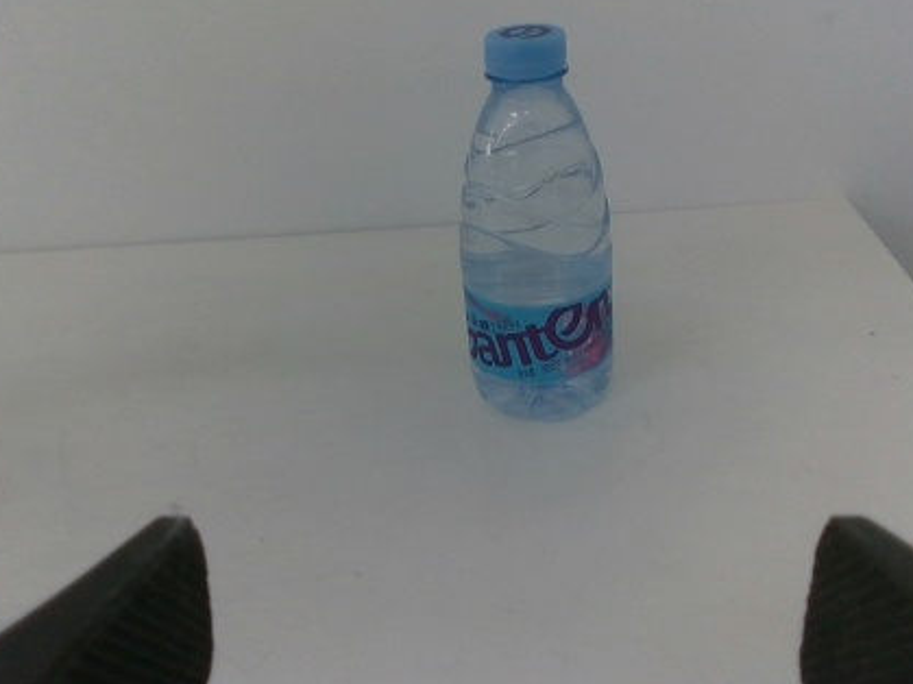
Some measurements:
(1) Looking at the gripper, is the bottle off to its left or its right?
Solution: right
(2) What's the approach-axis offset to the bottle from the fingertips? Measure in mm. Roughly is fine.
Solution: 282
